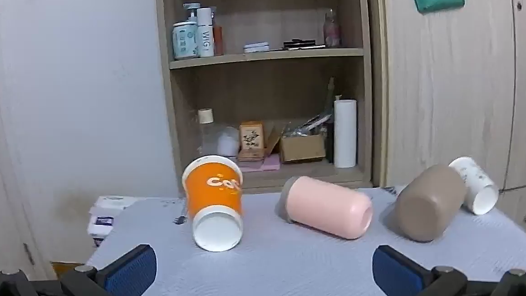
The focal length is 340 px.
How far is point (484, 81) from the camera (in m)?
0.651
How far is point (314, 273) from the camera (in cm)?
33.4
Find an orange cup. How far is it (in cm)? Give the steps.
Position in the image: (212, 180)
Edges: (187, 203), (241, 203)
Size in pixels = 241 − 187 = 54 px
Actual size ≈ 6.7 cm
Distance from the camera = focal length × actual size ÷ size in pixels = 340 × 6.7 ÷ 54 = 42.2 cm
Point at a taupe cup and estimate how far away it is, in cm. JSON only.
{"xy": [429, 203], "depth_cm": 34.1}
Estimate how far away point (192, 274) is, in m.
0.349
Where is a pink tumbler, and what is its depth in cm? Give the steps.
Position in the image: (328, 207)
Edges: (319, 229), (333, 184)
Size in pixels = √((333 − 319)² + (229 − 184)²) = 47 px
Actual size ≈ 5.6 cm
Distance from the camera = focal length × actual size ÷ size in pixels = 340 × 5.6 ÷ 47 = 40.5 cm
